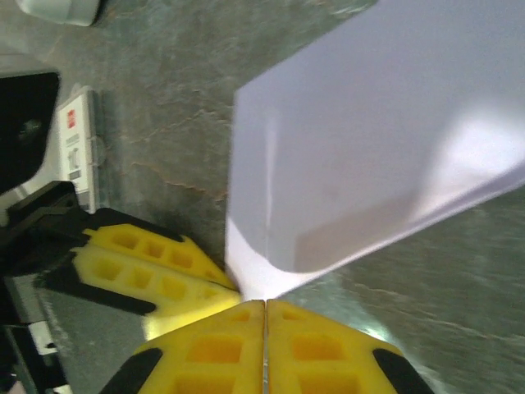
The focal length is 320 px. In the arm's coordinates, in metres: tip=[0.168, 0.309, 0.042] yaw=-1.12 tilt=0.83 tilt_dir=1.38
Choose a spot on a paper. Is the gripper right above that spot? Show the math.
Paper: at (385, 129)
Spot straight below the gripper: (318, 293)
Error right in the picture ≈ 0.024 m
Error up in the picture ≈ 0.055 m
Picture right, in the arm's axes = (cos(yaw), sin(yaw)) = (cos(-1.12), sin(-1.12)) = (0.436, -0.900)
Picture up, in the arm's axes = (-sin(yaw), cos(yaw)) = (0.900, 0.436)
Move = error right · picture right + error up · picture up = 0.024 · (0.436, -0.900) + 0.055 · (0.900, 0.436) = (0.060, 0.002) m
Goal = tip + move = (0.168, 0.309) + (0.060, 0.002) = (0.228, 0.311) m
Distance to move = √(0.060² + 0.002²) = 0.060 m
Lined up (within 0.02 m)? 0.060 ≥ 0.02, so no
